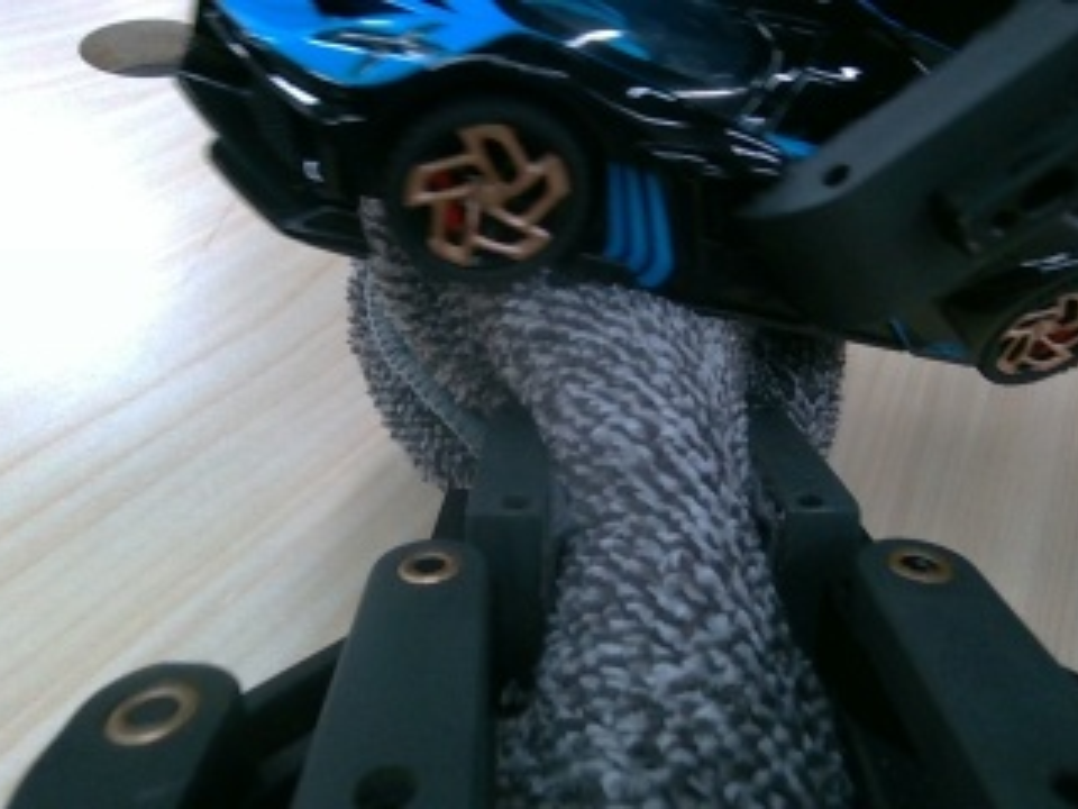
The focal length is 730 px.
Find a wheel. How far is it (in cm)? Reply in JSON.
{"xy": [486, 176], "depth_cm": 7.9}
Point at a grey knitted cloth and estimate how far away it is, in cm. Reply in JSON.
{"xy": [675, 716], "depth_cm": 5.4}
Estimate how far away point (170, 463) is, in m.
0.17
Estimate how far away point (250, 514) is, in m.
0.16
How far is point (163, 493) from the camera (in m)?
0.16
